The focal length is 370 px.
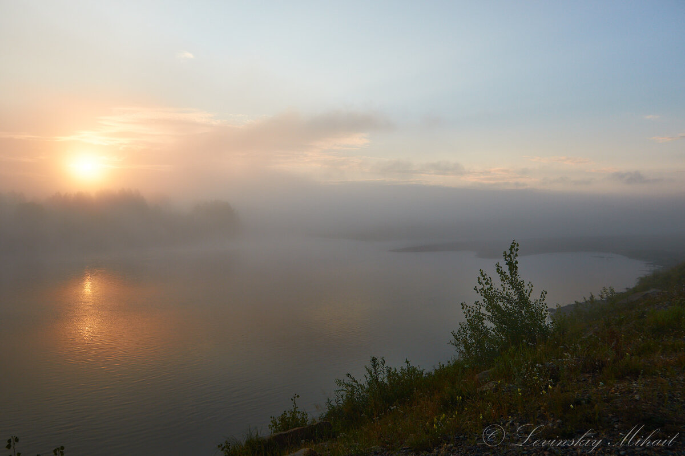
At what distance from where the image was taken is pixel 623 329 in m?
12.2

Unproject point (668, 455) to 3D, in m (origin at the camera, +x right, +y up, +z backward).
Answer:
(4.69, -3.29, -5.30)

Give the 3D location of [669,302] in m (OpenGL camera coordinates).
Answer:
(15.46, -3.52, -17.36)

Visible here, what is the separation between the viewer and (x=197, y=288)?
212 feet

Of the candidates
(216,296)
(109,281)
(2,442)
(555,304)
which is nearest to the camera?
(2,442)

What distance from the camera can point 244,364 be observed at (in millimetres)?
26047

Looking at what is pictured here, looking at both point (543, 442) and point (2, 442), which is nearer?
point (543, 442)

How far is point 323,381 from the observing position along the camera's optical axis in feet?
74.5

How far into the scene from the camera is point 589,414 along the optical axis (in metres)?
6.42

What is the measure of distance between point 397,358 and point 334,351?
5.13m

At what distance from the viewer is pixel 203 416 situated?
60.8 feet

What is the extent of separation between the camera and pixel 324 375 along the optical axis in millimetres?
23703

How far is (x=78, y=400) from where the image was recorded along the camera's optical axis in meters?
20.6

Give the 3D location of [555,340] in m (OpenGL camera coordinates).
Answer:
(7.23, -3.81, -12.50)

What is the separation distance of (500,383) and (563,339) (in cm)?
488

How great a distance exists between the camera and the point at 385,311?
43969mm

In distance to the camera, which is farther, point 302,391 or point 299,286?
point 299,286

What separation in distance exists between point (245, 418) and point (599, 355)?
51.6 ft

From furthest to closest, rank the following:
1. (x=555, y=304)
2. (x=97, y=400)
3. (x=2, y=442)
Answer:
(x=555, y=304) > (x=97, y=400) > (x=2, y=442)

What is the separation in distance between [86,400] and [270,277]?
57547 mm

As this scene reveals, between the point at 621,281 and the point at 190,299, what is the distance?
7228cm

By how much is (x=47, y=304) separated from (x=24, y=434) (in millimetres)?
39656

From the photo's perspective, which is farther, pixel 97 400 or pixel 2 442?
pixel 97 400
